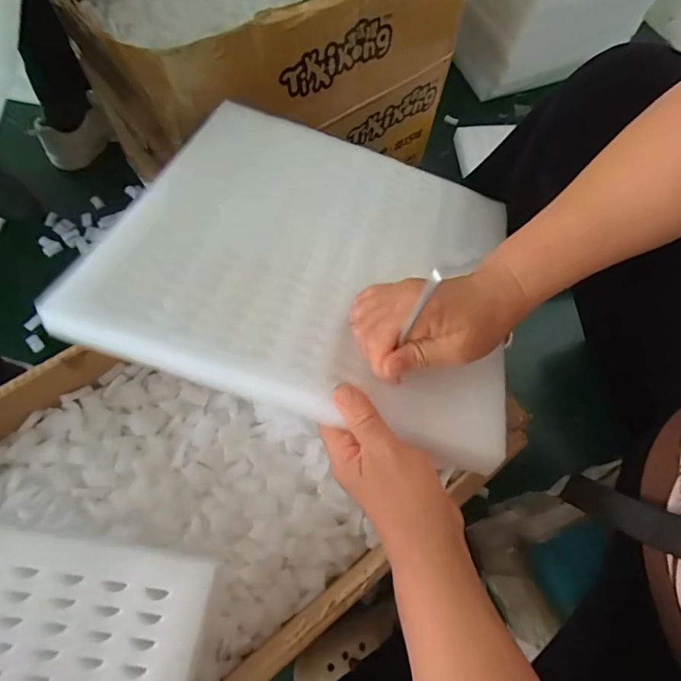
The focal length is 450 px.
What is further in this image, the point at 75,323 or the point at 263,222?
the point at 263,222

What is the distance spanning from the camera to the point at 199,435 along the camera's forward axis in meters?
0.433

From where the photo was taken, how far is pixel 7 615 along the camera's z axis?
300 mm

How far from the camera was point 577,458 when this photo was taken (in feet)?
3.030

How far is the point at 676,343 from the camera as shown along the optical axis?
83.5 cm

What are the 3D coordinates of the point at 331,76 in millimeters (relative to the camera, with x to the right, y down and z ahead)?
(-12, -347, 595)

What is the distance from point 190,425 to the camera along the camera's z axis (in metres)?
0.440

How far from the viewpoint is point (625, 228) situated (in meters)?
0.318

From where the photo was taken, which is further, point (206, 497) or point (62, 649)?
point (206, 497)

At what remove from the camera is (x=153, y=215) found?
15.21 inches

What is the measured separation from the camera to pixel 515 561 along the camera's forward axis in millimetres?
475

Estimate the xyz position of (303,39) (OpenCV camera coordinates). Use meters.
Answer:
(-0.043, -0.351, 0.527)

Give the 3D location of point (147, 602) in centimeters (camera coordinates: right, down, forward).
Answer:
(-13.1, 17.8, 30.6)

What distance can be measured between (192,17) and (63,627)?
629 mm

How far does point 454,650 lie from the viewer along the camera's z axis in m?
0.234

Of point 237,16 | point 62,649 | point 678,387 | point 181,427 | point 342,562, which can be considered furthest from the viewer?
point 678,387

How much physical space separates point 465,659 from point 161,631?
199 mm

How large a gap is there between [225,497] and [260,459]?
46 mm

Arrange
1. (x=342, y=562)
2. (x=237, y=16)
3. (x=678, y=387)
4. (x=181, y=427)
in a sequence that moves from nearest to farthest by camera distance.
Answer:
(x=342, y=562), (x=181, y=427), (x=237, y=16), (x=678, y=387)

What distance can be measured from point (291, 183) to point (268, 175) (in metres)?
0.024

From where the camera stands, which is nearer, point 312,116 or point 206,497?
point 206,497

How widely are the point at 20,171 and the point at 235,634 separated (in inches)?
35.02

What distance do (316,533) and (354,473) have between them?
0.144 meters
